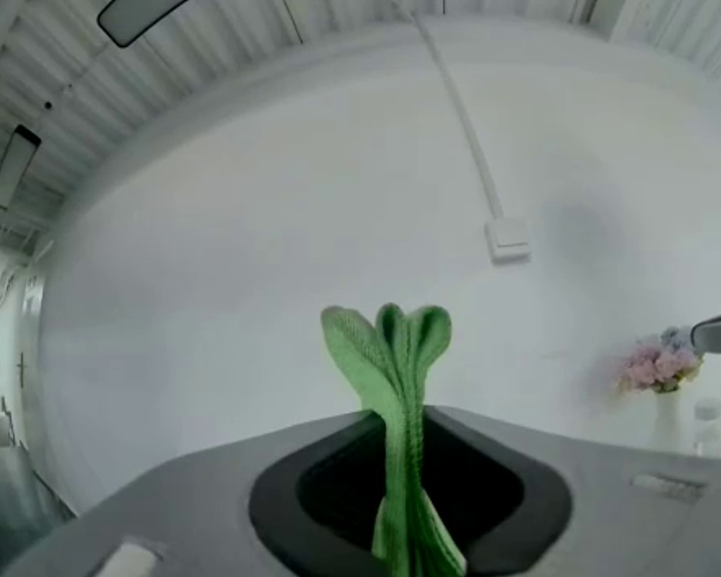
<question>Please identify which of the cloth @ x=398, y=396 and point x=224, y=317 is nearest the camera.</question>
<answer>cloth @ x=398, y=396</answer>
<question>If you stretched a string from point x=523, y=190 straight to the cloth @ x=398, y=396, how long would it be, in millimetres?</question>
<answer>626</answer>
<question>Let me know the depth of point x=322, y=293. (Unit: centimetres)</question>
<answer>57.7</answer>
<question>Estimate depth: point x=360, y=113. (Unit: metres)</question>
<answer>0.687</answer>
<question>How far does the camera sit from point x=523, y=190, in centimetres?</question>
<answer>49.8</answer>
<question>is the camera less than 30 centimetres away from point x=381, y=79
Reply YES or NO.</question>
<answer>NO</answer>
